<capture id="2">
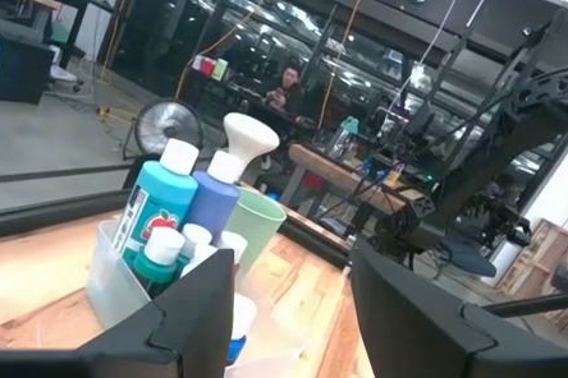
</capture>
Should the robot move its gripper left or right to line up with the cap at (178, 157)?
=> left
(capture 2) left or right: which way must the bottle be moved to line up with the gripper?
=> right
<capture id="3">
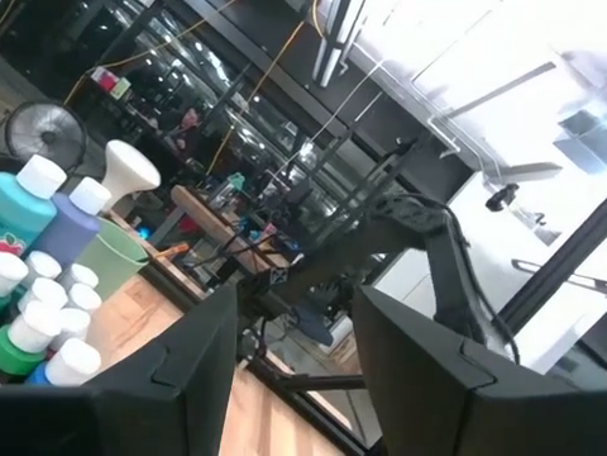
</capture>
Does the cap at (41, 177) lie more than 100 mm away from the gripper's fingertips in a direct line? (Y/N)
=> Y
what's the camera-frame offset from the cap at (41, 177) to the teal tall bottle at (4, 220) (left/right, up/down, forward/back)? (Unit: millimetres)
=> 20 mm to the left / 31 mm down / 11 mm back
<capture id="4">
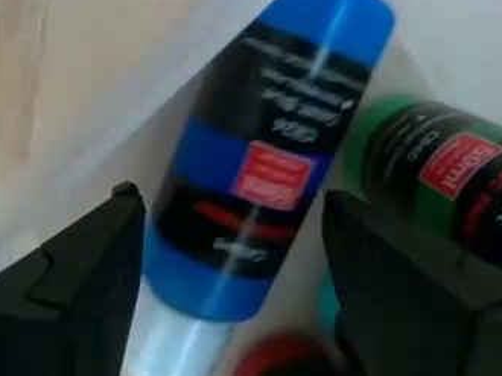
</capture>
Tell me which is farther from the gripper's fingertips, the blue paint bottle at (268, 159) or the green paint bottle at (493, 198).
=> the green paint bottle
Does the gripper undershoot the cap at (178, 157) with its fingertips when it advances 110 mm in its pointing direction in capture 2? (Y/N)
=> Y
